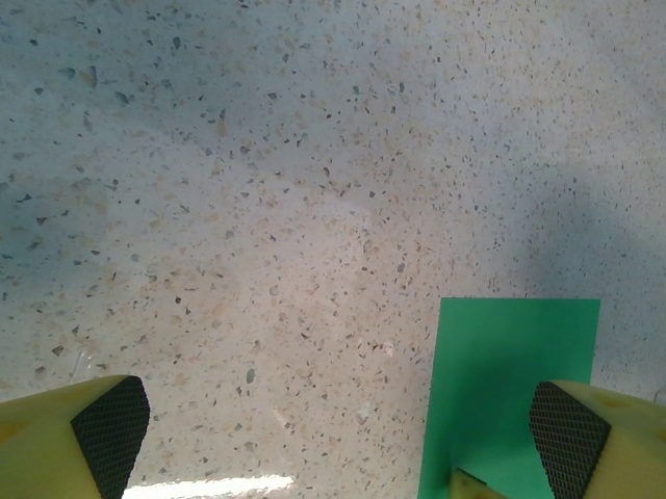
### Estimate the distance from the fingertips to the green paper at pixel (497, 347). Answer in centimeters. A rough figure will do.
18 centimeters.

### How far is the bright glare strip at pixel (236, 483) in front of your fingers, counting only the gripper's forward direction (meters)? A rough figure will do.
0.03 meters.

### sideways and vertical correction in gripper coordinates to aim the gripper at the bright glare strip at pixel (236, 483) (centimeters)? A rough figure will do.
Left: 4 centimeters; down: 8 centimeters.

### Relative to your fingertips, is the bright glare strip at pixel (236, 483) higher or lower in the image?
Lower.

